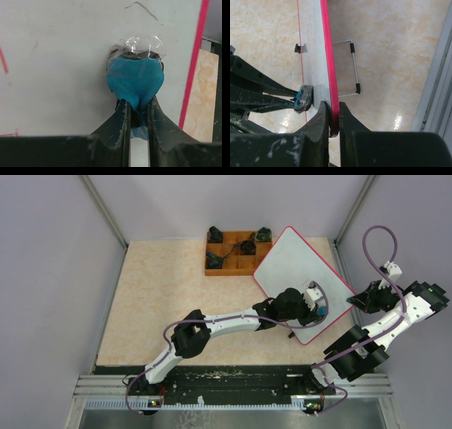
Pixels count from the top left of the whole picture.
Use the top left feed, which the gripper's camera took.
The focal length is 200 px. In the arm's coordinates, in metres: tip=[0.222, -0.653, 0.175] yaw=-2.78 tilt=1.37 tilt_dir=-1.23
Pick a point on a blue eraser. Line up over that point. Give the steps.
Blue eraser: pixel (135, 76)
Spot straight below the gripper: (140, 101)
Error right in the picture ≈ -0.008 m
Error up in the picture ≈ 0.002 m
Picture right, in the arm's axes = (cos(yaw), sin(yaw)) = (cos(-2.78), sin(-2.78)) = (-0.935, -0.354)
Picture up, in the arm's axes = (-sin(yaw), cos(yaw)) = (0.354, -0.935)
Move = error right × picture right + error up × picture up = -0.008 × (-0.935, -0.354) + 0.002 × (0.354, -0.935) = (0.008, 0.001) m
Goal = tip + move = (0.222, -0.653) + (0.008, 0.001) = (0.230, -0.652) m
Distance to move = √(0.008² + 0.001²) = 0.008 m
Lined up before moving (within 0.02 m)? 0.008 < 0.02, so yes
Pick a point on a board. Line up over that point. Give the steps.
Board: pixel (57, 20)
Spot straight below the gripper: (140, 101)
Error right in the picture ≈ -0.061 m
Error up in the picture ≈ 0.040 m
Picture right, in the arm's axes = (cos(yaw), sin(yaw)) = (cos(-2.78), sin(-2.78)) = (-0.935, -0.354)
Picture up, in the arm's axes = (-sin(yaw), cos(yaw)) = (0.354, -0.935)
Move = error right × picture right + error up × picture up = -0.061 × (-0.935, -0.354) + 0.040 × (0.354, -0.935) = (0.071, -0.016) m
Goal = tip + move = (0.222, -0.653) + (0.071, -0.016) = (0.293, -0.669) m
Distance to move = √(0.071² + (-0.016)²) = 0.073 m
Lined up before moving (within 0.02 m)? 0.073 ≥ 0.02, so no
